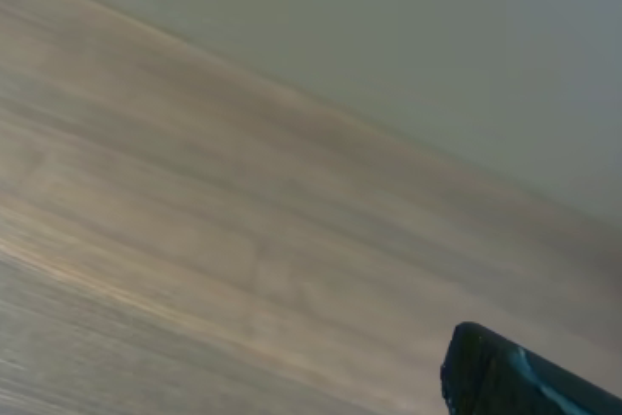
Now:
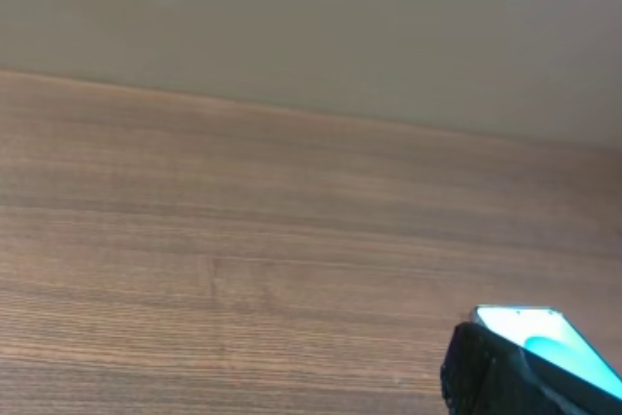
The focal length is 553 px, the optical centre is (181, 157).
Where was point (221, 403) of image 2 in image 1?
[239, 380]
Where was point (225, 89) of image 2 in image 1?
[302, 83]
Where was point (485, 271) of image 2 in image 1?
[510, 333]
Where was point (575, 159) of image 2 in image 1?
out of view
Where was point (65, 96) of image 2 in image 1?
[150, 46]
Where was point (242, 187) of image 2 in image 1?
[298, 184]
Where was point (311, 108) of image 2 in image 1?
[380, 125]
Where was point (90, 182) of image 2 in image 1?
[159, 137]
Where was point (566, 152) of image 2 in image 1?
[618, 242]
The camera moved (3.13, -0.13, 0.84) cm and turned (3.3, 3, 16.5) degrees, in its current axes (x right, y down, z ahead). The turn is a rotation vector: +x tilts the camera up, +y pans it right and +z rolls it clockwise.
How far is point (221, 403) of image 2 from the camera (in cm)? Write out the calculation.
Same point in image 1: (239, 380)
Lens distortion: small
With the camera's turn undone = (239, 380) rotated by (-3.3, -3, -16.5) degrees = (278, 394)
Parallax in x = 278 - 221 = 57 px
Pixels from centre = 278 - 181 = 97 px
Depth = (focal length × move right - pixels from centre × move ahead) / parallax = (553 × 3.13 - 97 × 0.84) / 57 = (1730.89 - 81.48) / 57 = 1649.41 / 57 = 28.9 cm
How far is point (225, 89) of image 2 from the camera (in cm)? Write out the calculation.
Same point in image 1: (302, 83)
Lens distortion: small
With the camera's turn undone = (302, 83) rotated by (-3.3, -3, -16.5) degrees = (251, 89)
Parallax in x = 251 - 225 = 26 px
Pixels from centre = 251 - 181 = 70 px
Depth = (focal length × move right - pixels from centre × move ahead) / parallax = (553 × 3.13 - 70 × 0.84) / 26 = (1730.89 - 58.8) / 26 = 1672.09 / 26 = 64.3 cm
